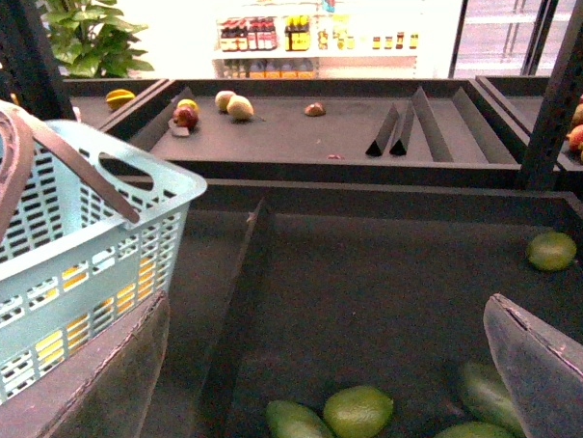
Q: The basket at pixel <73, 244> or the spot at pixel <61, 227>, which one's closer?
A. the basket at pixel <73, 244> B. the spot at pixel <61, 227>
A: A
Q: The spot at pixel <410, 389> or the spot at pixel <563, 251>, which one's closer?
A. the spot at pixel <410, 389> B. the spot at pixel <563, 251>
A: A
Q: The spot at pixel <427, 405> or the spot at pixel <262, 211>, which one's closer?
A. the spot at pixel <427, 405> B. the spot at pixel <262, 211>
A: A
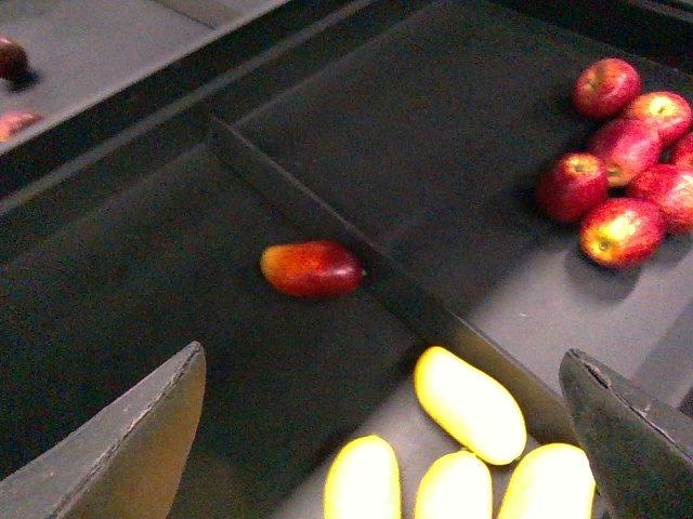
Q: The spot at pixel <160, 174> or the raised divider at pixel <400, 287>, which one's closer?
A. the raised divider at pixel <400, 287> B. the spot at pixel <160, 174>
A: A
